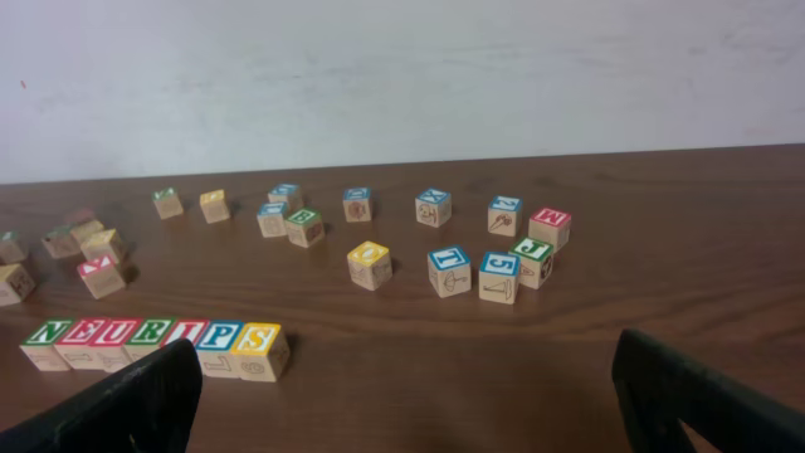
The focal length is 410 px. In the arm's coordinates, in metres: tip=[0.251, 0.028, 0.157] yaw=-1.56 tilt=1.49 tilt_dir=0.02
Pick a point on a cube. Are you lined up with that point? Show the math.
Cube: pixel (370, 257)
Going straight down, the gripper lands: below the picture
Offset right in the picture ≈ -0.042 m
Offset up in the picture ≈ 0.247 m
Picture right, in the arm's axes = (cos(yaw), sin(yaw)) = (cos(-1.56), sin(-1.56)) = (0.011, -1.000)
Picture up, in the arm's axes = (-sin(yaw), cos(yaw)) = (1.000, 0.011)
Move = offset right × picture right + offset up × picture up = -0.042 × (0.011, -1.000) + 0.247 × (1.000, 0.011) = (0.247, 0.045) m
New position = tip + move = (0.251, 0.028) + (0.247, 0.045) = (0.498, 0.073) m
Distance to move = √(0.247² + 0.045²) = 0.251 m
Lined up (within 0.02 m)? 0.251 ≥ 0.02, so no
